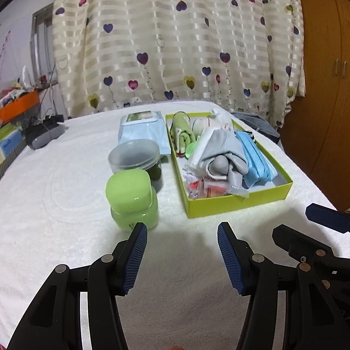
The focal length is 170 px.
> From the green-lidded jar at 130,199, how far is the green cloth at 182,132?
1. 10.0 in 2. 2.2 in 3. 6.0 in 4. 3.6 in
3
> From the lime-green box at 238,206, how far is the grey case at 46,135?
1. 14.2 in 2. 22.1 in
2
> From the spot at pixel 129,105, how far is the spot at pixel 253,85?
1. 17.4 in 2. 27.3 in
2
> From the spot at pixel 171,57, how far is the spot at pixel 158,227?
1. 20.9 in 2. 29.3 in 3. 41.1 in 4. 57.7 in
2
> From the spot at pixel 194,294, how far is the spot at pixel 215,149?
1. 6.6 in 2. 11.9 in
1
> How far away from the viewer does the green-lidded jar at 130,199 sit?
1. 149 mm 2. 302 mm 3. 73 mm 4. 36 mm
1
